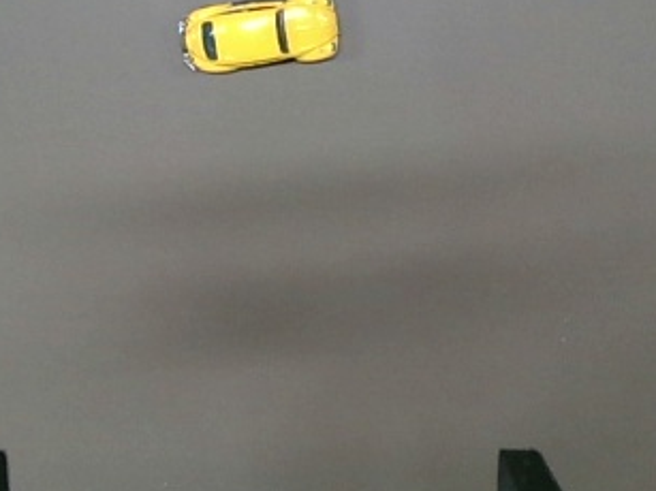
The distance from the camera to the surface at (573, 137) is 23.4 in.
The z-distance from the camera to the surface at (518, 41) is 22.5 in.
The surface at (560, 464) appears at a camera distance of 26.8 in.
The surface at (385, 466) has a depth from the camera of 26.8 in.
The camera sees the surface at (133, 229) at a depth of 24.3 in.
Relative to the camera, the surface at (612, 210) sits at a depth of 24.1 in.
